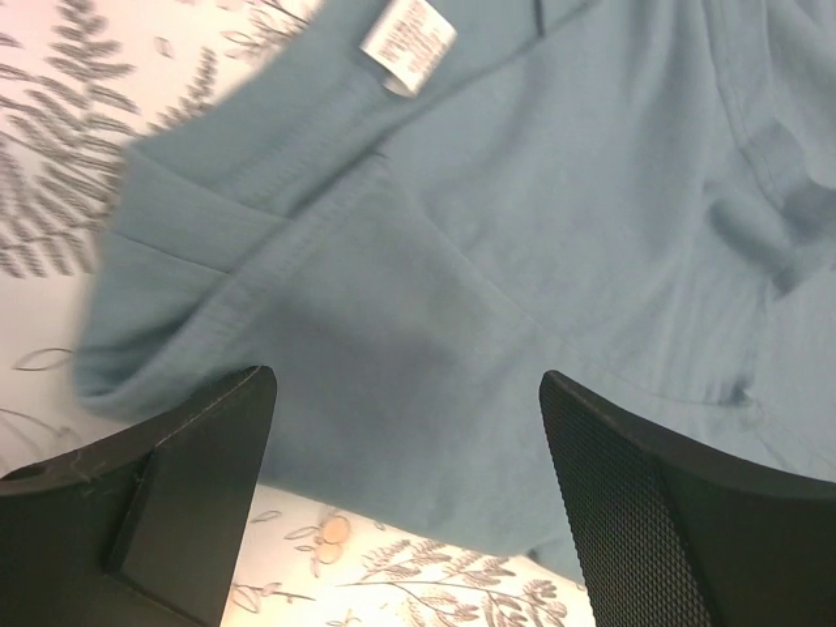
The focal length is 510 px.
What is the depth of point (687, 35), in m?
0.226
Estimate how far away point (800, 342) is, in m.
0.285
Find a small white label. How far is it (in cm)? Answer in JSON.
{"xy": [410, 38], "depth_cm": 15.5}
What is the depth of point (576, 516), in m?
0.116
